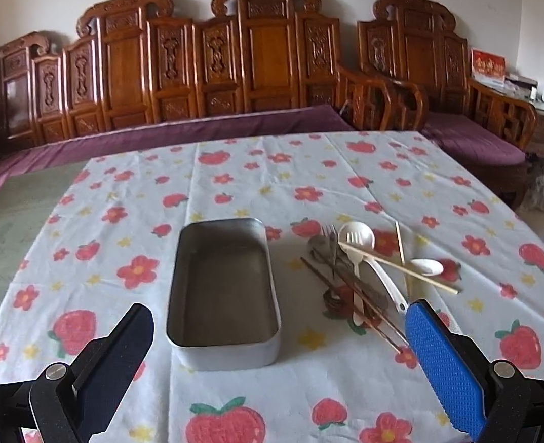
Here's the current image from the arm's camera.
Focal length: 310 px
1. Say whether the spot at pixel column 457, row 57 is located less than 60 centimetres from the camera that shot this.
nope
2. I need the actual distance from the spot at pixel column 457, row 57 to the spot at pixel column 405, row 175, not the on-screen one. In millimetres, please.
1312 millimetres
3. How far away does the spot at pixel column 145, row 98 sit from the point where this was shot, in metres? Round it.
1.33 metres
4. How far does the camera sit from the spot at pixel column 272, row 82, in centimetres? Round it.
137 centimetres
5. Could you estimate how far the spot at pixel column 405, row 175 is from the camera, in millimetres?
665 millimetres
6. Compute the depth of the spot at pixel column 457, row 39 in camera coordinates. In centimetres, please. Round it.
132 centimetres
